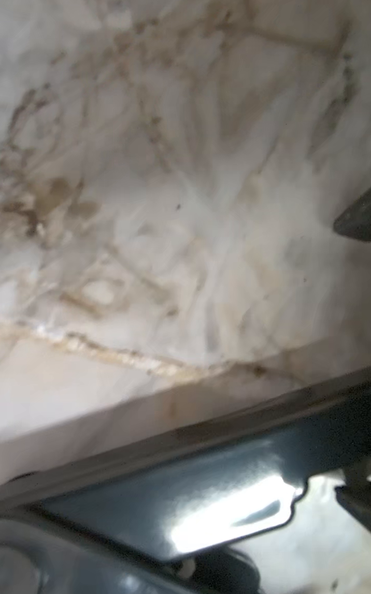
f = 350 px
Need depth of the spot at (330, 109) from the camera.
From where the picture was taken, the spot at (330, 109) is about 11.4 cm away.
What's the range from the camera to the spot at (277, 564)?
The distance from the camera to the spot at (277, 564) is 9.4 cm.
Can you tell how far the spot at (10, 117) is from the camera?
The spot at (10, 117) has a depth from the camera of 10.9 cm.
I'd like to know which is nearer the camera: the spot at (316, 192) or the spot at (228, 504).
Comparing the spot at (316, 192) with the spot at (228, 504), the nearer to the camera is the spot at (228, 504).
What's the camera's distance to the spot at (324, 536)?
In this image, the depth of the spot at (324, 536) is roughly 9.6 cm.
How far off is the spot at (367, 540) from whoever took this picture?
Seen from the camera, the spot at (367, 540) lies at a depth of 9.7 cm.
